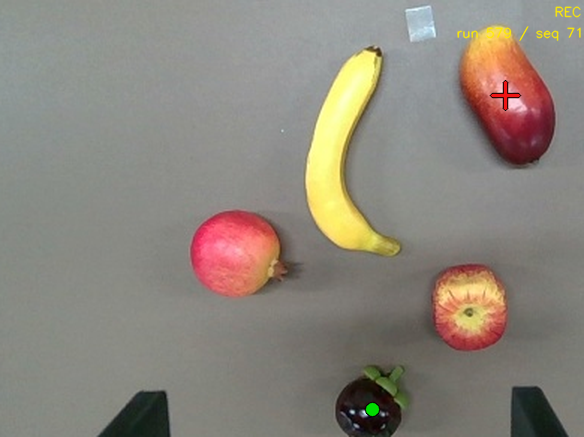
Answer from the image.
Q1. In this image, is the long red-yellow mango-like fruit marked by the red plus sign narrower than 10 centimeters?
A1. yes

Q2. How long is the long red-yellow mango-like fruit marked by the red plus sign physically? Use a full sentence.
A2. Judging from the image, the long red-yellow mango-like fruit marked by the red plus sign is about 11 centimeters long.

